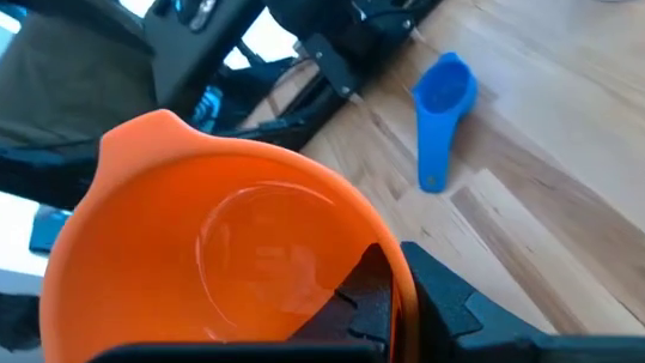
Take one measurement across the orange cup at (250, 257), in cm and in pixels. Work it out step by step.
Actual span ≈ 8.0 cm
Endpoints: (50, 258), (403, 257)
Apparent span = √((403 − 50)² + (258 − 257)²) = 353 px
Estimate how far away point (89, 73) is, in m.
1.091
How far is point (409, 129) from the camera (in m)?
0.432
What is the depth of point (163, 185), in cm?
9.8
